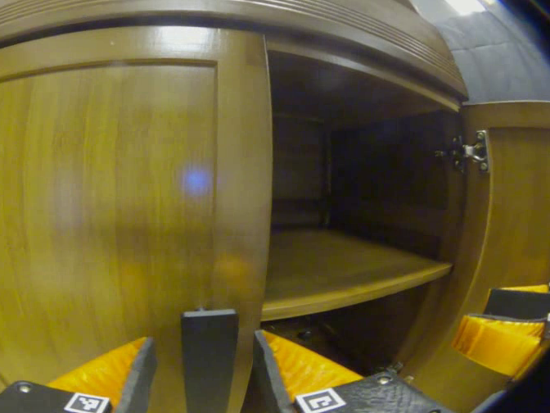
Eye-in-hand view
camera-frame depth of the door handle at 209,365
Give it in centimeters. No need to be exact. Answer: Somewhere near 14 cm.
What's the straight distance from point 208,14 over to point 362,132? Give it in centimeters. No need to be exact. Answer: Roughly 44 cm.
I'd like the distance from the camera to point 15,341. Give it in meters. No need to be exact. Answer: Approximately 0.09 m.
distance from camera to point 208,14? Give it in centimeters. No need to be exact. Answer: 13 cm from the camera.
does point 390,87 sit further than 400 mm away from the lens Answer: no
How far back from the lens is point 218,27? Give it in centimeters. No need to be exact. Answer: Looks like 14 cm.
